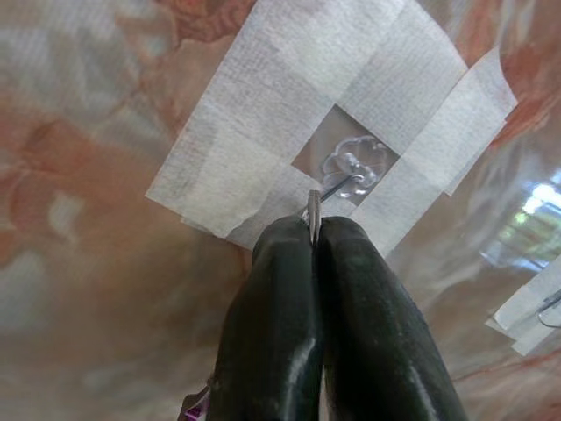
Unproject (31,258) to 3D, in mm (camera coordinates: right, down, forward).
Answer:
(-69, 15, 99)

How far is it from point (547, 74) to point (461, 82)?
0.126 feet

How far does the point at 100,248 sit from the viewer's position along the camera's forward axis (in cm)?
10.4

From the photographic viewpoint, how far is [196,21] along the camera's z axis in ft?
0.27

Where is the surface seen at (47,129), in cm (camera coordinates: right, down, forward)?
(-5.4, -1.8, 8.2)

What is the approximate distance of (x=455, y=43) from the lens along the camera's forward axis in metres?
0.10

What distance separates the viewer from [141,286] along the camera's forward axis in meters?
0.12

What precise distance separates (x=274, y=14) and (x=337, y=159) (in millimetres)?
47

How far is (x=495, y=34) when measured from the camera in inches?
4.26

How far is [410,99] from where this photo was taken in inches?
4.36

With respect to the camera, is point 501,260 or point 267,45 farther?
point 501,260

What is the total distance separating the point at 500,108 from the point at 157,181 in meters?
0.12

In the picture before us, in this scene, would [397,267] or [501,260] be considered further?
[501,260]

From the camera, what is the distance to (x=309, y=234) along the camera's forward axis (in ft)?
0.32

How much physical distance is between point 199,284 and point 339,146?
0.222 ft

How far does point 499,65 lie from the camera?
115 millimetres

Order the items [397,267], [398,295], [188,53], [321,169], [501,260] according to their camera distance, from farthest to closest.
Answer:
[501,260]
[397,267]
[321,169]
[188,53]
[398,295]

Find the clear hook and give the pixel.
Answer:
(351,167)
